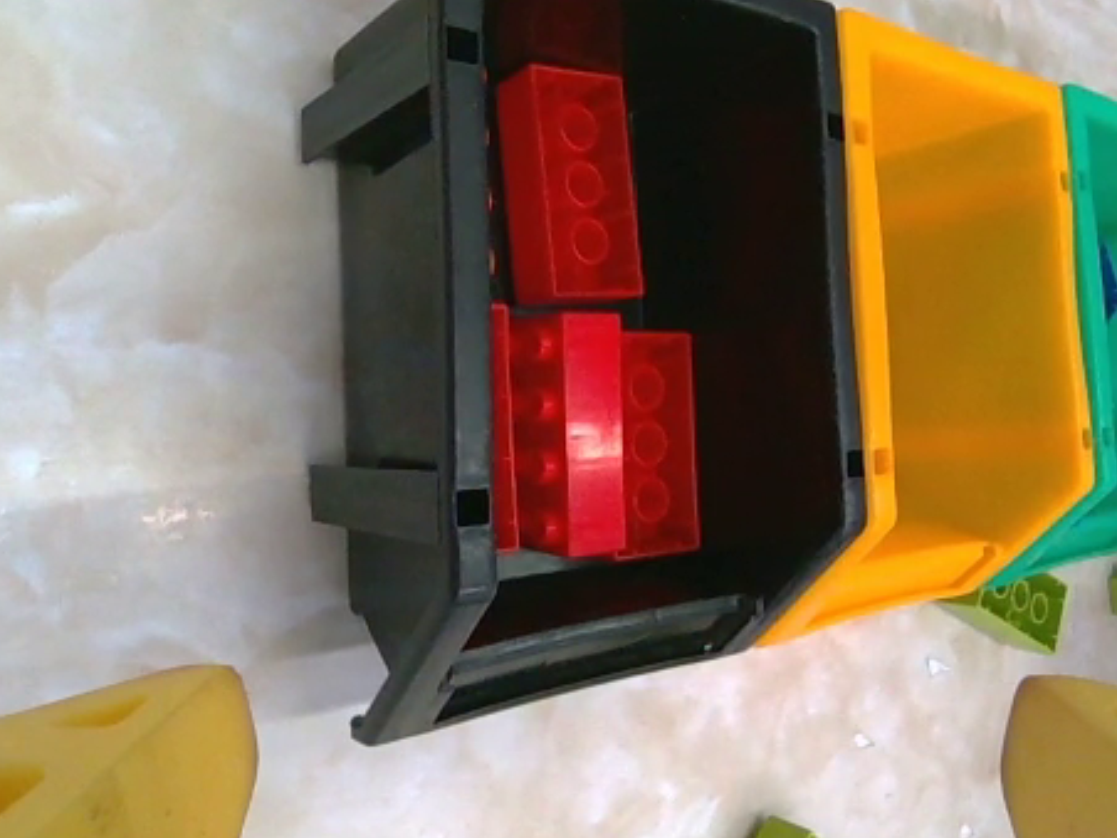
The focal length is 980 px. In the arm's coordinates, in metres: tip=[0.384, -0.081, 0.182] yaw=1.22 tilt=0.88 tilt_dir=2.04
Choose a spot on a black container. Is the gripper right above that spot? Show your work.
Black container: pixel (727, 60)
Where the gripper would land: (163, 593)
Offset right in the image ~ 0.117 m
Offset up in the image ~ 0.141 m
Image right, in the arm's axes = (cos(yaw), sin(yaw)) = (cos(1.22), sin(1.22)) = (0.344, 0.939)
Image up, in the arm's axes = (-sin(yaw), cos(yaw)) = (-0.939, 0.344)
Move = offset right * image right + offset up * image up = 0.117 * (0.344, 0.939) + 0.141 * (-0.939, 0.344) = (-0.092, 0.158) m
Goal = tip + move = (0.384, -0.081) + (-0.092, 0.158) = (0.292, 0.077) m
Distance to move = sqrt((-0.092)**2 + 0.158**2) = 0.183 m
Lined up (within 0.02 m)? 0.183 >= 0.02, so no
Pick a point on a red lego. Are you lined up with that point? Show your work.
Red lego: pixel (564, 117)
Where the gripper would land: (163, 593)
Offset right in the image ~ 0.087 m
Offset up in the image ~ 0.127 m
Image right, in the arm's axes = (cos(yaw), sin(yaw)) = (cos(1.22), sin(1.22)) = (0.344, 0.939)
Image up, in the arm's axes = (-sin(yaw), cos(yaw)) = (-0.939, 0.344)
Move = offset right * image right + offset up * image up = 0.087 * (0.344, 0.939) + 0.127 * (-0.939, 0.344) = (-0.089, 0.125) m
Goal = tip + move = (0.384, -0.081) + (-0.089, 0.125) = (0.295, 0.044) m
Distance to move = sqrt((-0.089)**2 + 0.125**2) = 0.153 m
Lined up (within 0.02 m)? 0.153 >= 0.02, so no
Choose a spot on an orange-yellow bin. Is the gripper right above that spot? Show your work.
Orange-yellow bin: pixel (960, 174)
Where the gripper would land: (163, 593)
Offset right in the image ~ 0.247 m
Offset up in the image ~ 0.142 m
Image right, in the arm's axes = (cos(yaw), sin(yaw)) = (cos(1.22), sin(1.22)) = (0.344, 0.939)
Image up, in the arm's axes = (-sin(yaw), cos(yaw)) = (-0.939, 0.344)
Move = offset right * image right + offset up * image up = 0.247 * (0.344, 0.939) + 0.142 * (-0.939, 0.344) = (-0.048, 0.281) m
Goal = tip + move = (0.384, -0.081) + (-0.048, 0.281) = (0.336, 0.200) m
Distance to move = sqrt((-0.048)**2 + 0.281**2) = 0.285 m
Lined up (within 0.02 m)? 0.285 >= 0.02, so no
